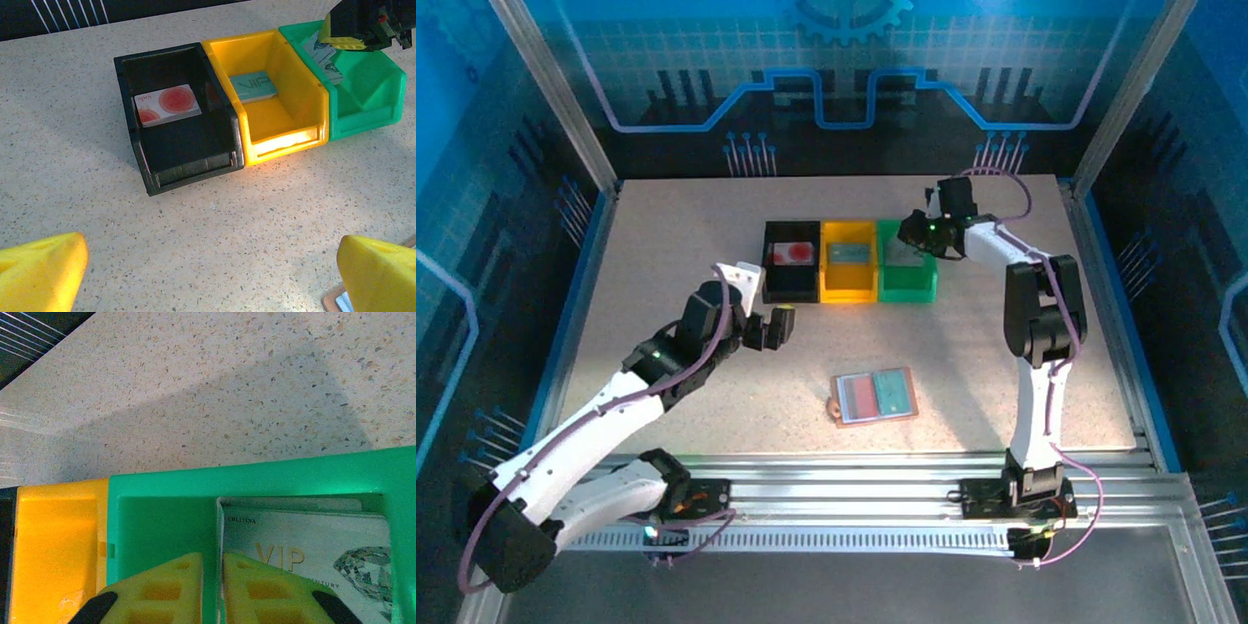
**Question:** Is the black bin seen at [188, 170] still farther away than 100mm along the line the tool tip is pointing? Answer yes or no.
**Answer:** yes

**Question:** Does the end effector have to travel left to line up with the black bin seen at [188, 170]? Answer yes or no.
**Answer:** yes

